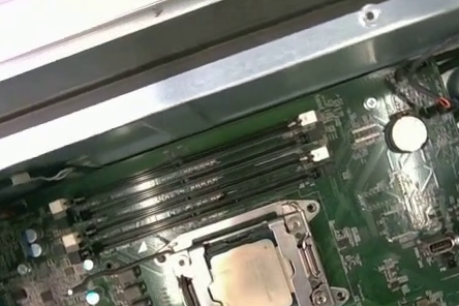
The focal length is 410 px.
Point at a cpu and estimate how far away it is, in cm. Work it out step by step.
Location: (252, 282)
Opposite edges: (209, 294), (289, 270)
Span in pixels = √((289 - 209)² + (294 - 270)²) = 84 px
Physical span ≈ 4.8 cm
Distance from the camera = focal length · physical span / span in pixels = 410 · 4.8 / 84 = 23.4 cm
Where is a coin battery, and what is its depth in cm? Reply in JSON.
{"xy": [406, 131], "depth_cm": 23.5}
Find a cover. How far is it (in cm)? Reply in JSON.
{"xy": [267, 230], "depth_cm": 24.0}
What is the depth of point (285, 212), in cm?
24.1
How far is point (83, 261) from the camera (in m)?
0.231
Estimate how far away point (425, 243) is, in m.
0.243
